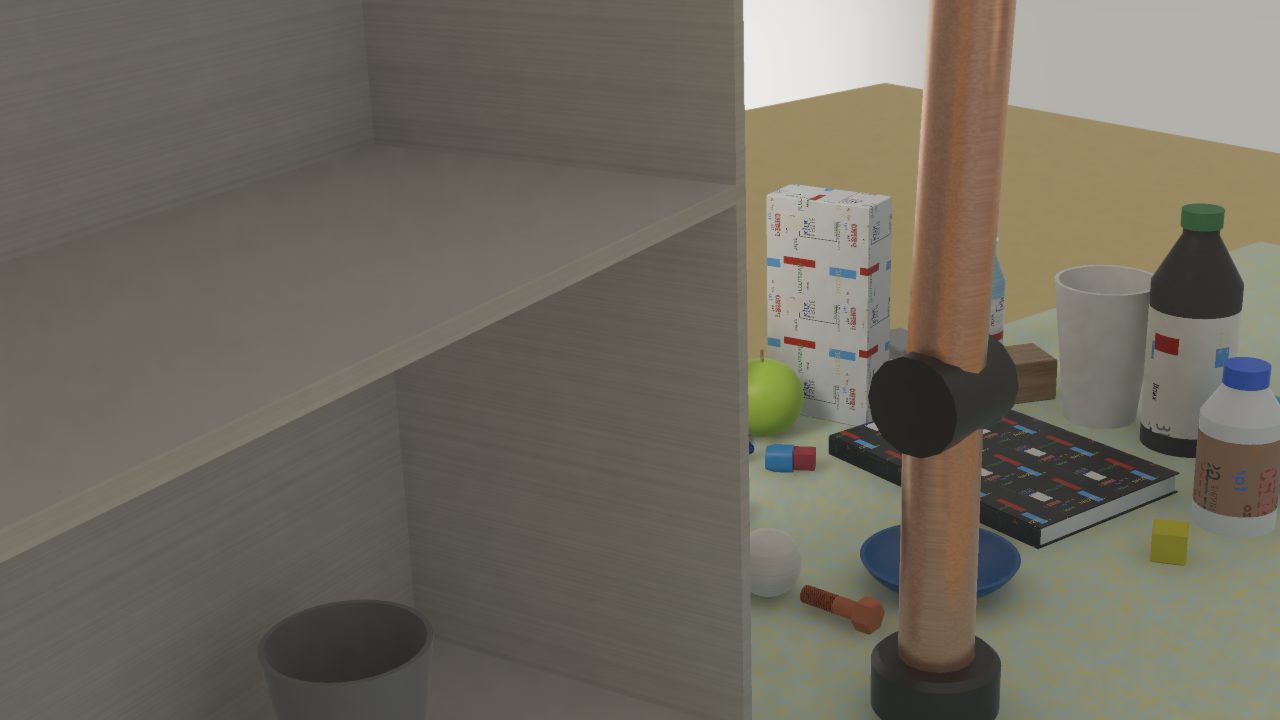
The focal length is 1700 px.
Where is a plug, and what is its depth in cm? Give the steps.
Location: (789, 458)
Edges: (765, 458), (815, 458)
Apparent size = 815 - 765 = 50 px
Actual size ≈ 3.7 cm
Distance = focal length * actual size / apparent size = 1700 * 3.7 / 50 = 125.8 cm
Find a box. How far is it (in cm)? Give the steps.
Location: (829, 294)
Edges: (829, 189), (829, 420)
Apparent size = 420 - 189 = 231 px
Actual size ≈ 18.5 cm
Distance = focal length * actual size / apparent size = 1700 * 18.5 / 231 = 136.1 cm
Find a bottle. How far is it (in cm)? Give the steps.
Location: (1238, 453)
Edges: (1232, 536), (1247, 357)
Apparent size = sqrt((1247 - 1232)^2 + (536 - 357)^2) = 180 px
Actual size ≈ 12.0 cm
Distance = focal length * actual size / apparent size = 1700 * 12.0 / 180 = 113.3 cm
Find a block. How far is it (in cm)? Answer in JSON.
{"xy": [1169, 542], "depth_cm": 109.8}
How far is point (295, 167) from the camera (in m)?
0.877
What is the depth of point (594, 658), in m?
0.959
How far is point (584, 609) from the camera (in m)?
0.952
